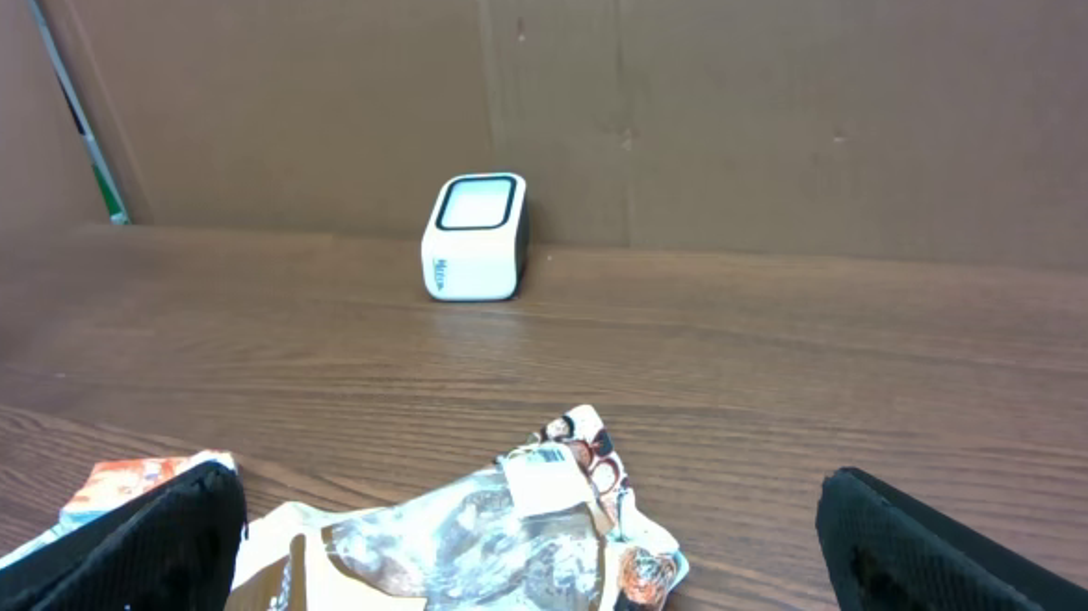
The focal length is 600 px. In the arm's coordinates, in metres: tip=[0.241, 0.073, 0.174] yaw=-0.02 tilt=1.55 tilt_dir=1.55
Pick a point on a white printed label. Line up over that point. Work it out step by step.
White printed label: at (546, 480)
Where the gripper would land: below the picture
Offset right in the picture ~ -0.009 m
Offset up in the picture ~ 0.163 m
Picture right, in the arm's axes = (cos(yaw), sin(yaw)) = (cos(-0.02), sin(-0.02)) = (1.000, -0.020)
Picture up, in the arm's axes = (-sin(yaw), cos(yaw)) = (0.020, 1.000)
Move = offset right * picture right + offset up * picture up = -0.009 * (1.000, -0.020) + 0.163 * (0.020, 1.000) = (-0.006, 0.163) m
Target = tip + move = (0.241, 0.073) + (-0.006, 0.163) = (0.235, 0.236) m
Length of the move = sqrt((-0.006)**2 + 0.163**2) = 0.163 m
Already lined up (within 0.02 m)? 0.163 >= 0.02, so no
